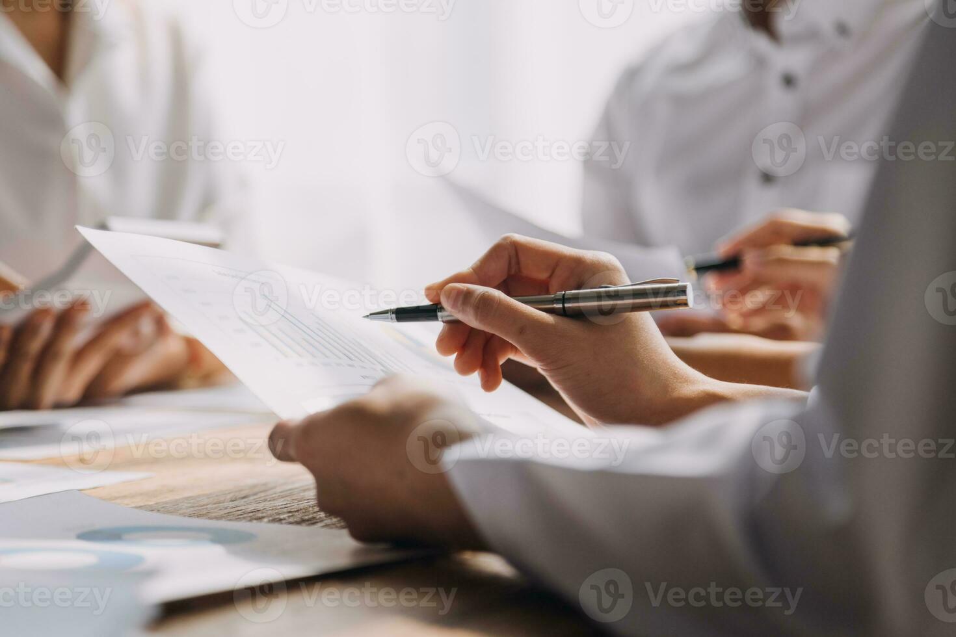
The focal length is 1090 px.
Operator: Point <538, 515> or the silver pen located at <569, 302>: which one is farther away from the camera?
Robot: the silver pen located at <569, 302>
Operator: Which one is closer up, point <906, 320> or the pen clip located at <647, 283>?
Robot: point <906, 320>
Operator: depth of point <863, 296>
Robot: 303 mm
